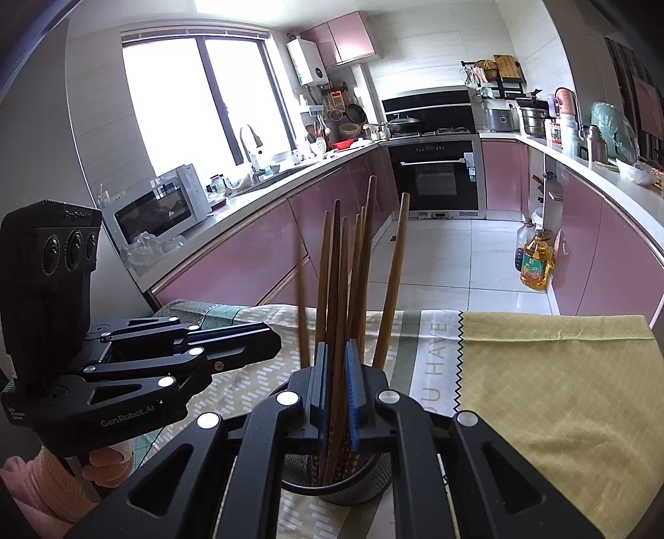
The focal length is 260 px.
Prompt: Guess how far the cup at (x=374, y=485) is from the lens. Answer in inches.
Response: 5.6 inches

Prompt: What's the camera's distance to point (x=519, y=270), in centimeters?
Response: 130.5 centimeters

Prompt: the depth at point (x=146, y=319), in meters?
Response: 0.148 meters

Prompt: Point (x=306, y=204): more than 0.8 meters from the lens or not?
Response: Yes

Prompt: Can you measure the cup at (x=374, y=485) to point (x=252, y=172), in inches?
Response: 65.2 inches

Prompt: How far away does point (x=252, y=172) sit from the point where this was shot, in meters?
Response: 1.441 meters

